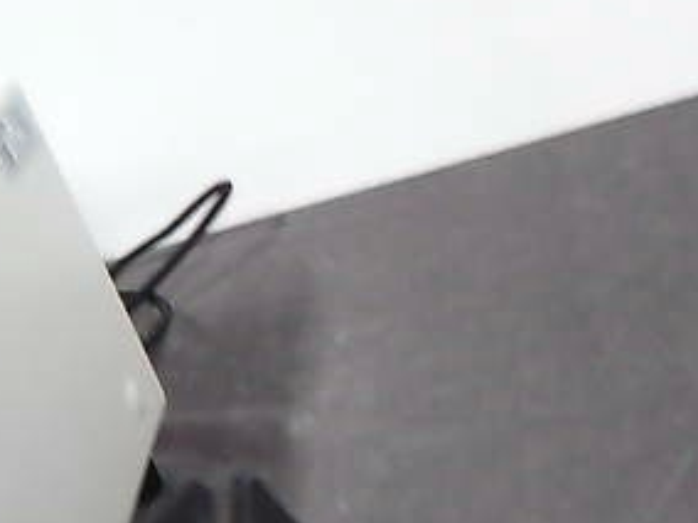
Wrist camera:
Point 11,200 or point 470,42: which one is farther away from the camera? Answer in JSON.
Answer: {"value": "point 470,42"}
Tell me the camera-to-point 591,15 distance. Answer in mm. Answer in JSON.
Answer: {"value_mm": 676}
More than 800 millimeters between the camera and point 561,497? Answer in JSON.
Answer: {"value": false}
